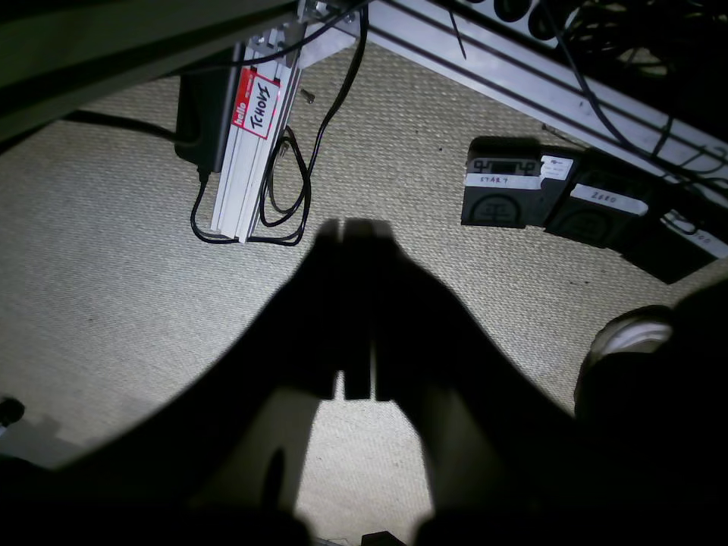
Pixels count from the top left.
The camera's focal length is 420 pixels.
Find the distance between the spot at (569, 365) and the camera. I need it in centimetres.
Approximately 81.1 cm.

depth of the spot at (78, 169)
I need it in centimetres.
Looks like 74.9 cm.

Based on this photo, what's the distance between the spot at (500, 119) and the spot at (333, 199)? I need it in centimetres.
28.5 cm

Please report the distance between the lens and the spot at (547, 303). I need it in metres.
I'd say 0.744 m.

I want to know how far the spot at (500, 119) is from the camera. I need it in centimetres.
Maybe 58.2 cm.

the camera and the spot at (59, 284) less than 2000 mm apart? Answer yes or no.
yes

